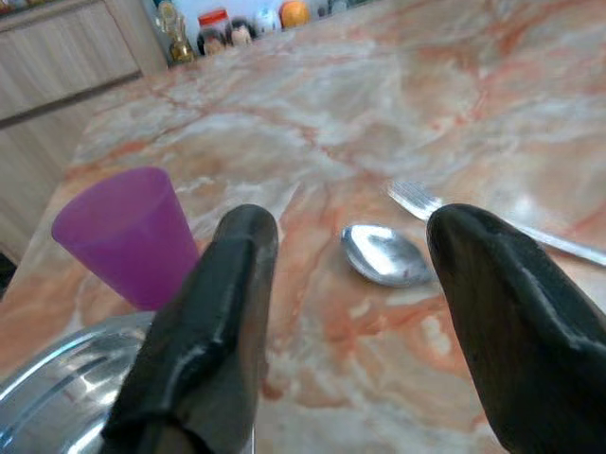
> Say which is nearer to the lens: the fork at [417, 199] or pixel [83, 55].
the fork at [417, 199]
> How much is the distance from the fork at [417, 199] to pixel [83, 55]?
84.3 cm
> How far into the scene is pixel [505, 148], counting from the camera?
30.2 cm
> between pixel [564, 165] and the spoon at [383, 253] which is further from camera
pixel [564, 165]
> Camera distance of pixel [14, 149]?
86.1 cm
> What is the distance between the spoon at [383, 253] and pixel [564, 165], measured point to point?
15.7 cm
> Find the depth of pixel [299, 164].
36.7 cm
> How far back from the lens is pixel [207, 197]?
36.4 cm
